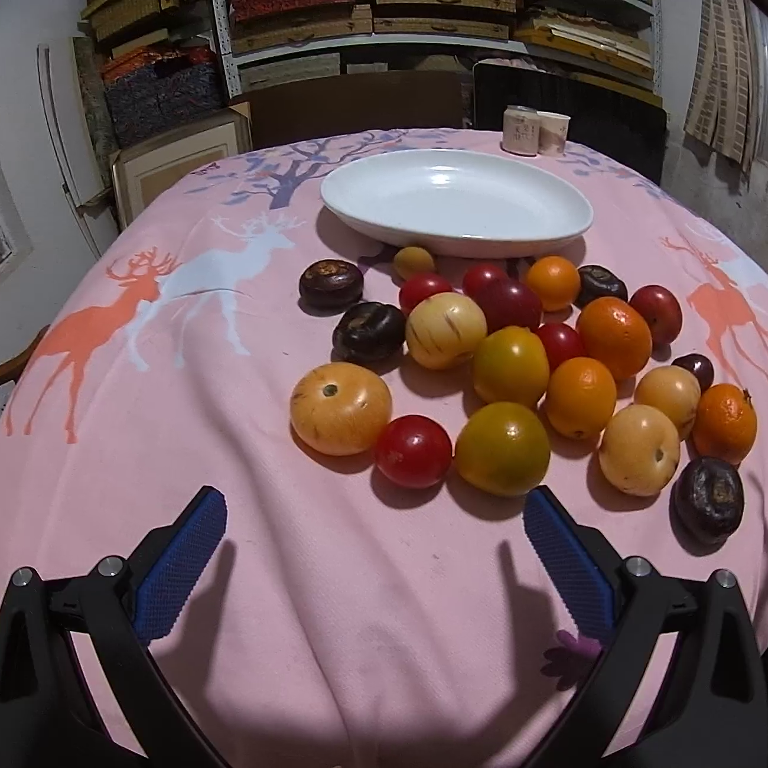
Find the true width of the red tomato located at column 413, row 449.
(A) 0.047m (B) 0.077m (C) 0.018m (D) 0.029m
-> (D)
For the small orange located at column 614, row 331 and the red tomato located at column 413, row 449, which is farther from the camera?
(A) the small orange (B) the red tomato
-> (A)
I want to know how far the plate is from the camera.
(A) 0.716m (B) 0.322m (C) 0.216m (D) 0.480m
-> (B)
